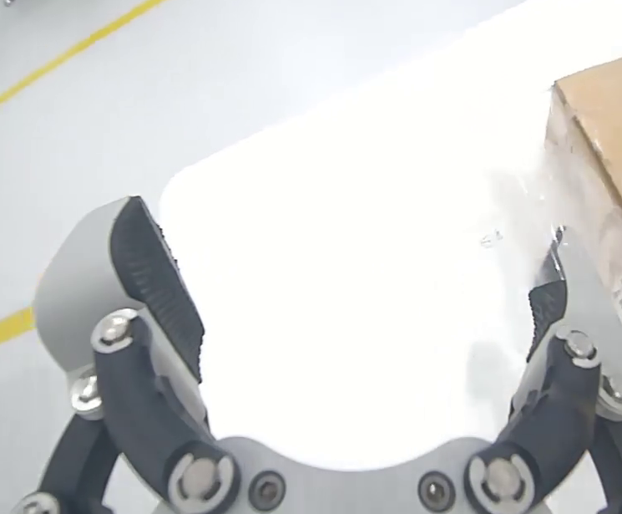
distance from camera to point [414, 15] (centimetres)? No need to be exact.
The depth is 129 cm.
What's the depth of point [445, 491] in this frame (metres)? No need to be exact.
Looks like 0.06 m.
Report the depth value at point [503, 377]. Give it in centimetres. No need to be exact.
Roughly 37 cm from the viewpoint.
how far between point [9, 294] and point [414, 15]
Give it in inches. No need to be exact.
approx 75 in
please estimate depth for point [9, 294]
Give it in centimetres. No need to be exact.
Roughly 169 cm.
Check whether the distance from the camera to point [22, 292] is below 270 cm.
yes
